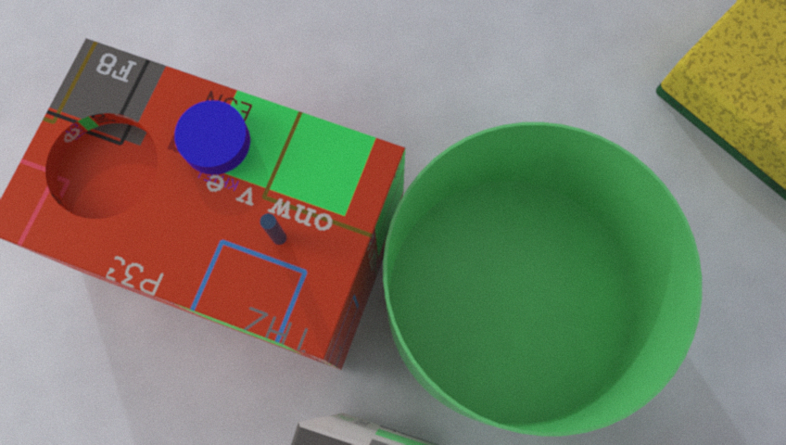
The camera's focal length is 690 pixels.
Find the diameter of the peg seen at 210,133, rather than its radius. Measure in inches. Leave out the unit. 1.0
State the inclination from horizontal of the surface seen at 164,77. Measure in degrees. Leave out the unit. 0
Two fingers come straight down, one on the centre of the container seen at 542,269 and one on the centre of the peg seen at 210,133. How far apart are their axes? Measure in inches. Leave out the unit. 4.9
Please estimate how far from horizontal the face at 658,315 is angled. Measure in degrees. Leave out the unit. 89
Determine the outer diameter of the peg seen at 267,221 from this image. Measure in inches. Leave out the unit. 0.2
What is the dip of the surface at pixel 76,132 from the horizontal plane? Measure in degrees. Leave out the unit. 89
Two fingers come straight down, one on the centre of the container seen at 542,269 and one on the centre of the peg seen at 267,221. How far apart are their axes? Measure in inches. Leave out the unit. 3.6
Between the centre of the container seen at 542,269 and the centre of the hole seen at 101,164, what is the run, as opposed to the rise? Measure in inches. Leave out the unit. 6.3
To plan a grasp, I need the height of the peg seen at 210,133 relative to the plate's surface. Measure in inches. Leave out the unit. 0.3
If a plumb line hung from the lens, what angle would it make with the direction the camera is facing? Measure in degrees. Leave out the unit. 15
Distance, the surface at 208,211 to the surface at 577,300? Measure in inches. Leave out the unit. 6.4
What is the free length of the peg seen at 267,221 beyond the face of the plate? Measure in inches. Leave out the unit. 0.9
